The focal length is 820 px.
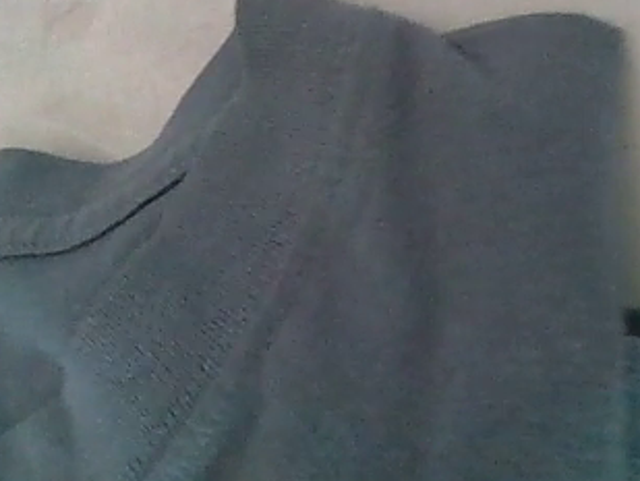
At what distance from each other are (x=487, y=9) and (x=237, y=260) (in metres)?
0.062

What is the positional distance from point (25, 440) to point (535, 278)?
0.100 metres

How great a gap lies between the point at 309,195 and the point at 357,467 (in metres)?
0.044

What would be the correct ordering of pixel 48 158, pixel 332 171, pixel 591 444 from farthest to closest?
pixel 48 158 > pixel 332 171 > pixel 591 444

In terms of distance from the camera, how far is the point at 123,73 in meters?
0.188

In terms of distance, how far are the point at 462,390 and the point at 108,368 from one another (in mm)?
64

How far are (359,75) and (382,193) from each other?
0.070ft

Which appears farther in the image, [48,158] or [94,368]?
[48,158]

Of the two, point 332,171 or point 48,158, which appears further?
point 48,158

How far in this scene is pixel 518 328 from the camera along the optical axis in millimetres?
117

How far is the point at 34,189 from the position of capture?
0.174 m

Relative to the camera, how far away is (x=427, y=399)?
120mm

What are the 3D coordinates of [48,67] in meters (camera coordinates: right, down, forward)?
(-0.067, -0.043, 0.201)

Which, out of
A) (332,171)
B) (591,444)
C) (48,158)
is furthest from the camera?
(48,158)

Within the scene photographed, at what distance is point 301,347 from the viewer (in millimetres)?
130

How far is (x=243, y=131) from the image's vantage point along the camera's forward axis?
14.4cm

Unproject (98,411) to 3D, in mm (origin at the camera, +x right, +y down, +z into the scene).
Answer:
(-39, 30, 146)

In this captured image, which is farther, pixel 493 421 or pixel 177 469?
pixel 177 469

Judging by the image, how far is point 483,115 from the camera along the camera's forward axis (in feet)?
0.416

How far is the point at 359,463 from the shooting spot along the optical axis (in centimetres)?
12.2

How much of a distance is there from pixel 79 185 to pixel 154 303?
1.66 inches

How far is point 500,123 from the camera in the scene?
12.5cm

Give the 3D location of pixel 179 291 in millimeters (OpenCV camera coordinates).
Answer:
(-24, 9, 141)
